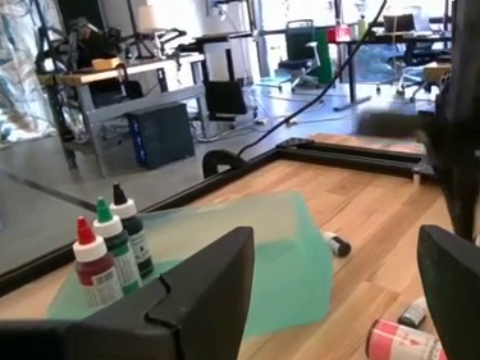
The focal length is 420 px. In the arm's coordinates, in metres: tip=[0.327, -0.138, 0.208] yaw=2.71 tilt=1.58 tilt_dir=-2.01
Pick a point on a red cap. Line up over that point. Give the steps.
Red cap: pixel (86, 238)
Going straight down, the gripper lands: below the image
Error right in the image ≈ -0.215 m
Error up in the image ≈ 0.247 m
Image right, in the arm's axes = (cos(yaw), sin(yaw)) = (cos(2.71), sin(2.71)) = (-0.908, 0.418)
Image up, in the arm's axes = (-sin(yaw), cos(yaw)) = (-0.418, -0.908)
Move = error right · image right + error up · image up = -0.215 · (-0.908, 0.418) + 0.247 · (-0.418, -0.908) = (0.092, -0.314) m
Goal = tip + move = (0.327, -0.138) + (0.092, -0.314) = (0.419, -0.452) m
Length of the move = √(0.092² + (-0.314)²) = 0.327 m
Lined up already (within 0.02 m)? 0.327 ≥ 0.02, so no
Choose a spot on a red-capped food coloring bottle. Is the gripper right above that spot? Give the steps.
Red-capped food coloring bottle: pixel (97, 274)
Going straight down, the gripper lands: below the image
Error right in the image ≈ -0.208 m
Error up in the image ≈ 0.238 m
Image right, in the arm's axes = (cos(yaw), sin(yaw)) = (cos(2.71), sin(2.71)) = (-0.908, 0.418)
Image up, in the arm's axes = (-sin(yaw), cos(yaw)) = (-0.418, -0.908)
Move = error right · image right + error up · image up = -0.208 · (-0.908, 0.418) + 0.238 · (-0.418, -0.908) = (0.089, -0.303) m
Goal = tip + move = (0.327, -0.138) + (0.089, -0.303) = (0.416, -0.441) m
Length of the move = √(0.089² + (-0.303)²) = 0.316 m
Lined up (within 0.02 m)? 0.316 ≥ 0.02, so no
